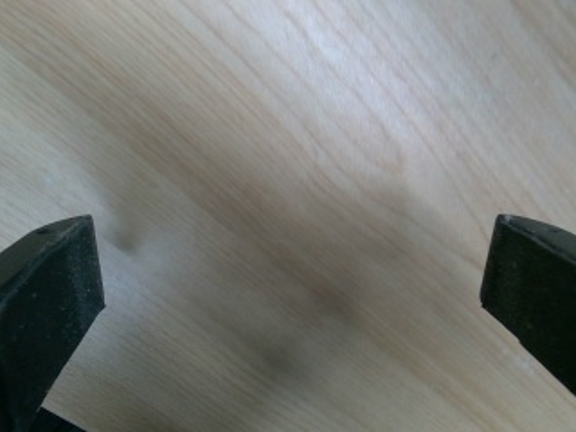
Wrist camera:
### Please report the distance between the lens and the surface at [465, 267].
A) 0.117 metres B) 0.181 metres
A)

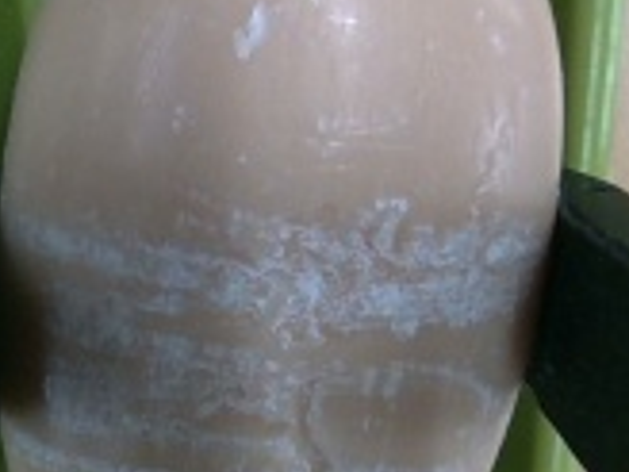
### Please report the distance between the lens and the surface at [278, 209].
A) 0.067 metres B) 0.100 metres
A)

